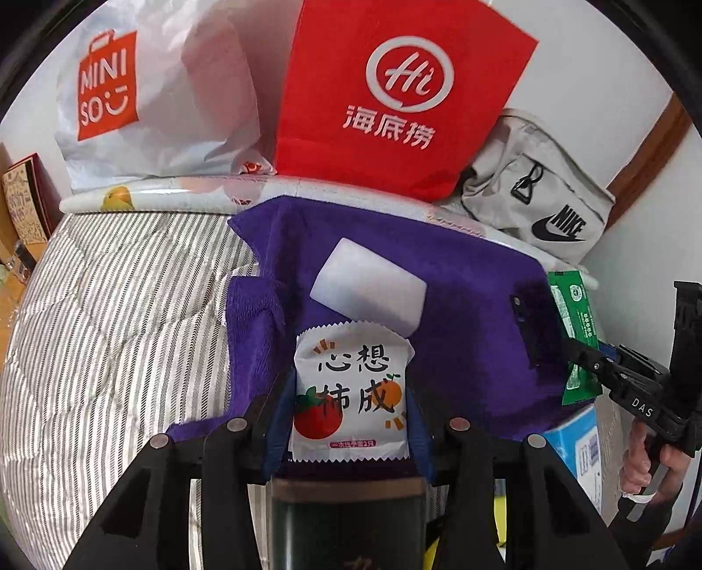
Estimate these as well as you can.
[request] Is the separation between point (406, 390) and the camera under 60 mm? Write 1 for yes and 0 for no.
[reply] 0
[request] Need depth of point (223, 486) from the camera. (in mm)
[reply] I'd estimate 49 mm.
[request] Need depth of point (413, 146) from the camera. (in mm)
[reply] Somewhere near 253 mm.
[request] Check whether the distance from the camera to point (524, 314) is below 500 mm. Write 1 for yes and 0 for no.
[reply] 1
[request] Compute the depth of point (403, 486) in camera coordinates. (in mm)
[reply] Roughly 109 mm from the viewpoint.
